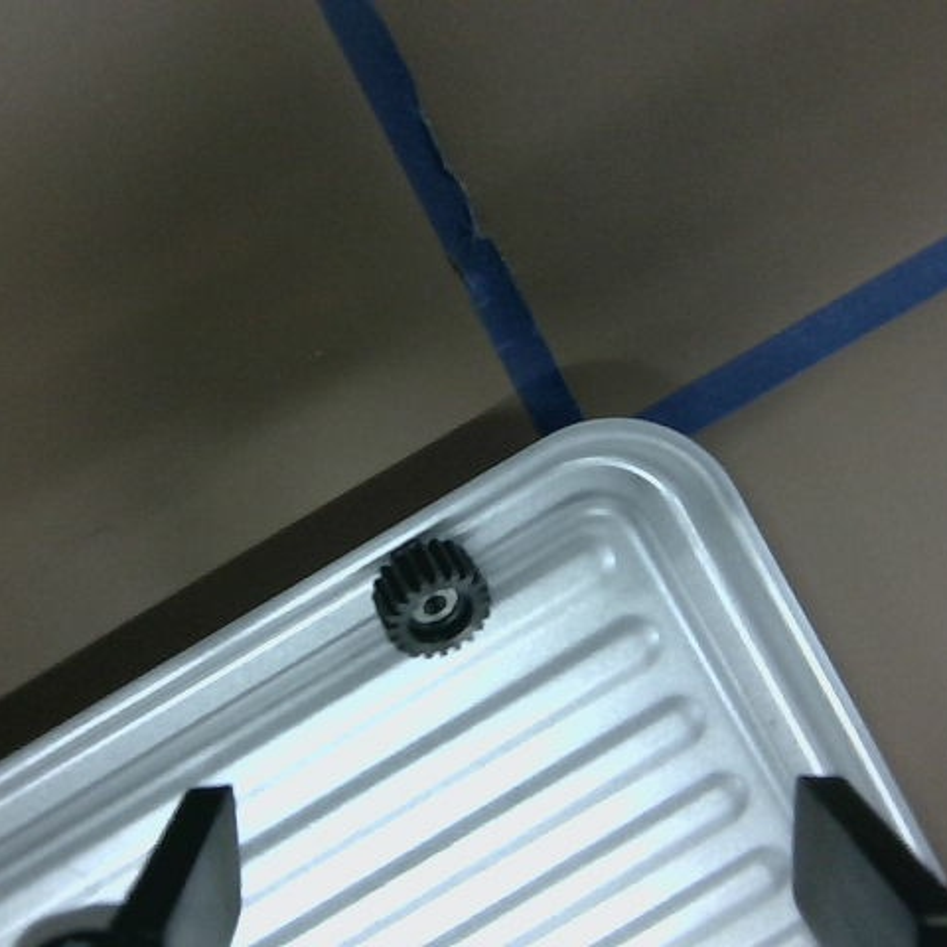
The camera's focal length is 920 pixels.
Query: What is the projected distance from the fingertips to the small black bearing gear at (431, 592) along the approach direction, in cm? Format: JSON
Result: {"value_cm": 1.7}
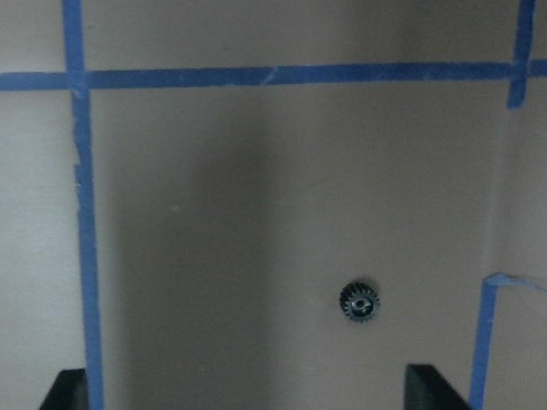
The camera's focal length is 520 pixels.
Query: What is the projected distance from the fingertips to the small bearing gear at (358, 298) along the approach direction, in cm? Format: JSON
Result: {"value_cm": 15.0}
